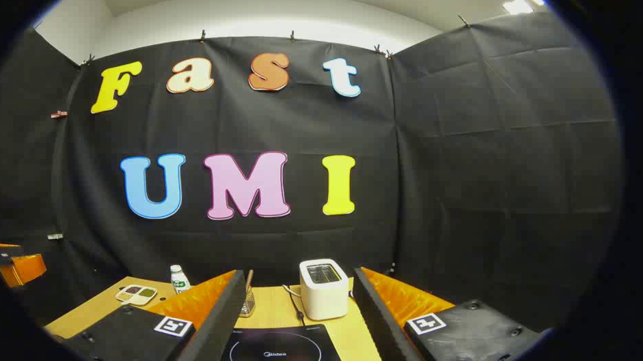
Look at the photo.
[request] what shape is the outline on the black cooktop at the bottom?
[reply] it's a circle, partly cut off by the bottom of the photo.
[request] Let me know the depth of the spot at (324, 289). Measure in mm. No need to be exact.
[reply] That's 540mm.
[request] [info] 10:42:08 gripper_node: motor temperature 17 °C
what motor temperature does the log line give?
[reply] 17 °C
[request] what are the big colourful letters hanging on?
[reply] a black cloth backdrop
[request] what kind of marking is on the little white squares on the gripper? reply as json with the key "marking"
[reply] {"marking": "black and white square tag pattern"}
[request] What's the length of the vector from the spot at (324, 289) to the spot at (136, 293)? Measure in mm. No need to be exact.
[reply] Close to 751mm.
